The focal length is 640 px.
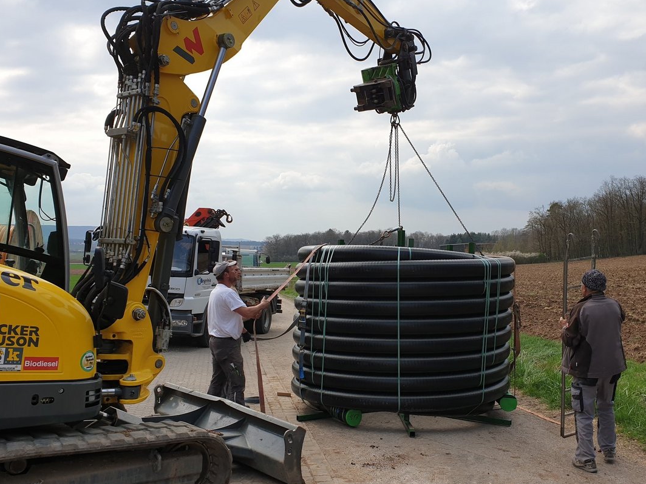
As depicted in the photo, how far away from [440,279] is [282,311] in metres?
15.8

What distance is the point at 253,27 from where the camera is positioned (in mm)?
6556

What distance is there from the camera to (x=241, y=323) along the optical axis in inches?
288

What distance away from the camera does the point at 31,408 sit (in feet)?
13.8

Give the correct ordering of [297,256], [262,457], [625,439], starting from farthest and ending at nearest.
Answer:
[297,256]
[625,439]
[262,457]

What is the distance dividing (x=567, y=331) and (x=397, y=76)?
170 inches

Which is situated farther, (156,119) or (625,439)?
(625,439)

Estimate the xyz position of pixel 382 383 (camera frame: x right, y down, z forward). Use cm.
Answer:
(64, 152, 685)

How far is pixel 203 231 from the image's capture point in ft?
46.5

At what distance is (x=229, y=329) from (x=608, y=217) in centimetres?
6208

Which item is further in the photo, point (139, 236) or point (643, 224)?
point (643, 224)

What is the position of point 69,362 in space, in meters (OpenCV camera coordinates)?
(-1.71, 0.81, 4.37)

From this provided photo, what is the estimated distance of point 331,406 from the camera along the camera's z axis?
23.4 feet

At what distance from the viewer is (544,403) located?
8558 mm

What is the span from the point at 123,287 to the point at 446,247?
4.73 meters

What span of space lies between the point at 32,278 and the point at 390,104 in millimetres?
5416

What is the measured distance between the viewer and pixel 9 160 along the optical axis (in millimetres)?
4674

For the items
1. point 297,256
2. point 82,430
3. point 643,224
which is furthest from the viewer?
point 643,224

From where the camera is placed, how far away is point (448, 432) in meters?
7.02

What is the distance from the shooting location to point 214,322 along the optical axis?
727 centimetres

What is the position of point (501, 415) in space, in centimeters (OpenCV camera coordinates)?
(217, 211, 770)

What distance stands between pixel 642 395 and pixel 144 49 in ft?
23.6

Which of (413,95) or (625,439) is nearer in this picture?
(625,439)
